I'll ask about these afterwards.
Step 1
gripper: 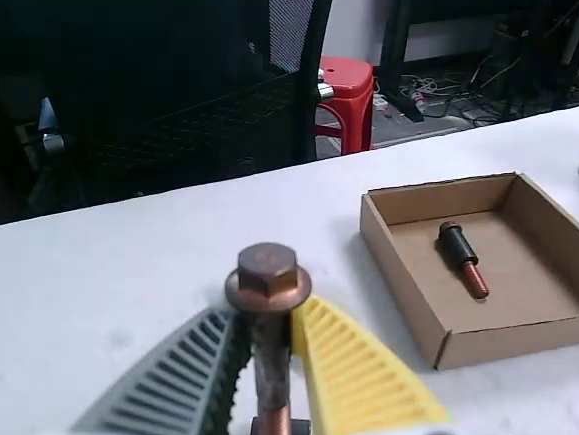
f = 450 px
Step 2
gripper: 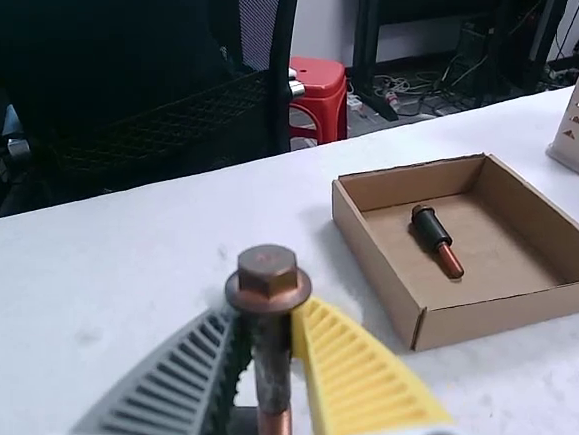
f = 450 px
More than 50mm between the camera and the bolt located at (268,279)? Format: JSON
{"value": true}
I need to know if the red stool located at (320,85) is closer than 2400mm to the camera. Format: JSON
{"value": true}
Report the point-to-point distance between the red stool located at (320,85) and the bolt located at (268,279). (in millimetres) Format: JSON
{"value_mm": 1455}
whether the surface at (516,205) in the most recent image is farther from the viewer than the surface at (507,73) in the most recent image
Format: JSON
{"value": false}
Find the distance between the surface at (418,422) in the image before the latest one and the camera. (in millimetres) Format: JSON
{"value_mm": 81}
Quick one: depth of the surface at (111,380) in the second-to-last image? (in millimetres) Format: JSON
{"value_mm": 309}
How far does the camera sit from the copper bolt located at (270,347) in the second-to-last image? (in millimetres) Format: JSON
{"value_mm": 117}
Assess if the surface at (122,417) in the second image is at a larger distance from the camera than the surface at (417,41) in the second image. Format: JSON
{"value": false}
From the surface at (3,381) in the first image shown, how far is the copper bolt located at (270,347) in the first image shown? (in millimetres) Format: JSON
{"value_mm": 284}
